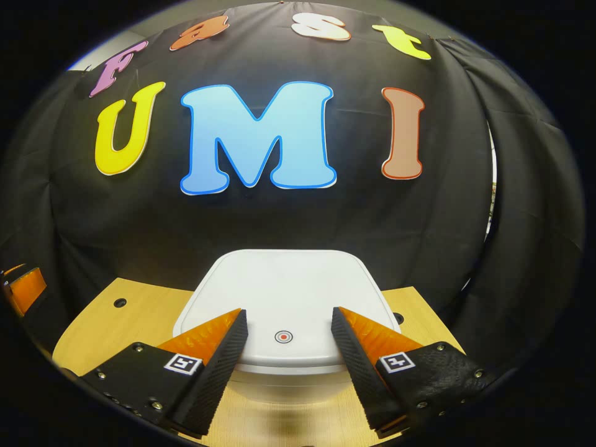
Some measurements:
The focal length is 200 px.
Please estimate how far the surface at (397, 316) lies from the surface at (220, 189). A rough figure will do. Tell me briefly. Answer: Just about 0.58 m.
How far off is the surface at (311, 313) from whoever took this picture? A rough figure will do. Tell me briefly. Answer: 0.16 m or so.
What's the camera's distance to the surface at (179, 283)? A rough figure will do. Tell me briefly. Answer: About 0.51 m from the camera.
Which is nearer to us in this shot, the surface at (289, 344) or the surface at (220, 189)? Answer in a sentence. Answer: It looks like the surface at (289, 344) is nearer.
Between the surface at (289, 344) and the surface at (150, 297), how far is it? A rough figure will do. Tell me briefly. Answer: approx 0.58 m
